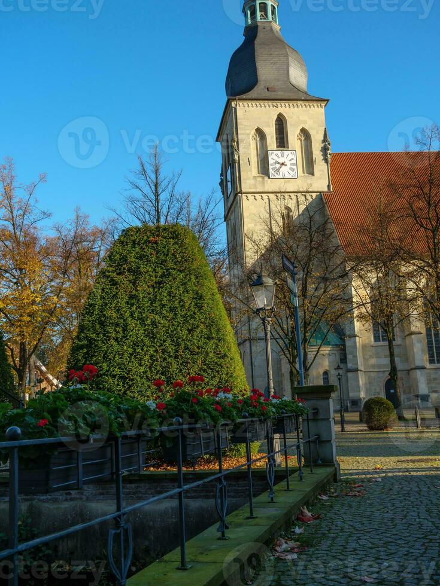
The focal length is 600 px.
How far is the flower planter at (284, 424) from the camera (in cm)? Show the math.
Edges: (272, 424), (297, 424)
Physical span ≈ 32.6 cm
Span in the image = 297 − 272 = 25 px
Distance = focal length × physical span ÷ span in the image = 600 × 32.6 ÷ 25 = 782.4 cm
